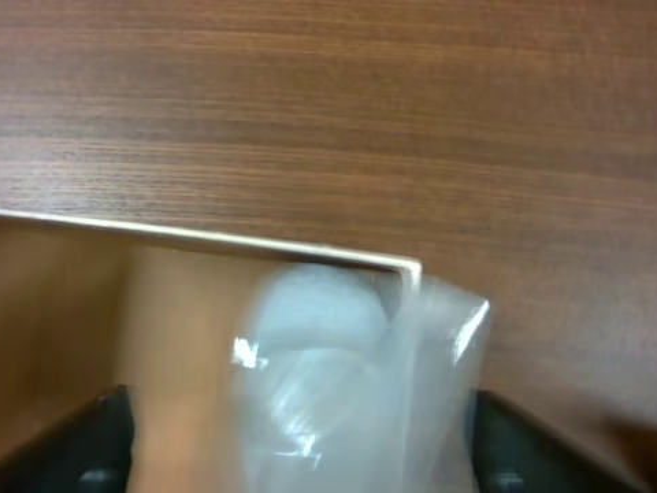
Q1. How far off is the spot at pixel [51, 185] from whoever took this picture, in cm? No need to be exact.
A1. It's about 24 cm away.

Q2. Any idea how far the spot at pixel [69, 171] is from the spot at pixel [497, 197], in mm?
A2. Approximately 236 mm.

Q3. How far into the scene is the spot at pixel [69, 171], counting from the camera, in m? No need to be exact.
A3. 0.24 m, roughly.

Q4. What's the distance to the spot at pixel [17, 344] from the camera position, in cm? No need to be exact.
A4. That's 23 cm.

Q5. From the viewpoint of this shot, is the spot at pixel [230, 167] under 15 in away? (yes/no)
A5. yes

